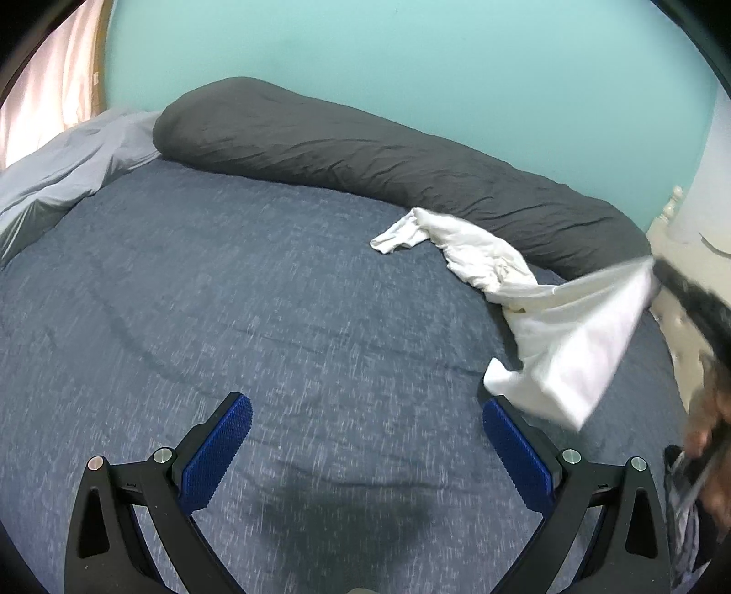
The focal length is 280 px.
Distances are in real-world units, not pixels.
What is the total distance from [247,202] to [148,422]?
0.48 metres

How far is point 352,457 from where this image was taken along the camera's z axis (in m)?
0.27

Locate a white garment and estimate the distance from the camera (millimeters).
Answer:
(539, 311), 374 millimeters

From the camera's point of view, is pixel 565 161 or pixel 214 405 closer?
pixel 214 405

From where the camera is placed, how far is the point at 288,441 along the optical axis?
0.26 metres

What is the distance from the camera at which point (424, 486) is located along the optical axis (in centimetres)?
26.1

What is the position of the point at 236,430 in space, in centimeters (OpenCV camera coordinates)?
(-5.0, 4.6, 9.3)

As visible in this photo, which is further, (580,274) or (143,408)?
(580,274)

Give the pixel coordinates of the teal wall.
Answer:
[411, 55]

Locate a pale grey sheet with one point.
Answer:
[69,169]

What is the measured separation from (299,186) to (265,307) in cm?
38.7

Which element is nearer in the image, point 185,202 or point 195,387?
point 195,387

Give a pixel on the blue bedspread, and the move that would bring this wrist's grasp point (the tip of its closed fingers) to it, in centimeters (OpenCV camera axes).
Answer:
[256, 293], offset (-15.8, -5.9, 25.4)

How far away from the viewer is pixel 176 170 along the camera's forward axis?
589 mm

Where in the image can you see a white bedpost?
(672, 215)

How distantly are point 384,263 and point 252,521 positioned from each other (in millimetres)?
444

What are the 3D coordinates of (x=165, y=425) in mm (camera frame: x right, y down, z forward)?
(-214, 123, 225)

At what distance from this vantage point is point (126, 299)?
307 millimetres

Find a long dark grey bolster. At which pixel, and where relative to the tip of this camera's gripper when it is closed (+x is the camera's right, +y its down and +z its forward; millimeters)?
(366, 156), offset (0, -394, 458)

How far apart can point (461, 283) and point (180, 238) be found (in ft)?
1.78

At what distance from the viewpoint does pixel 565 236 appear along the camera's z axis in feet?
2.05

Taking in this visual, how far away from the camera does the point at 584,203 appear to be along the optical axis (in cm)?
66.6

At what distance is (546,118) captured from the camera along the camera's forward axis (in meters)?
0.59
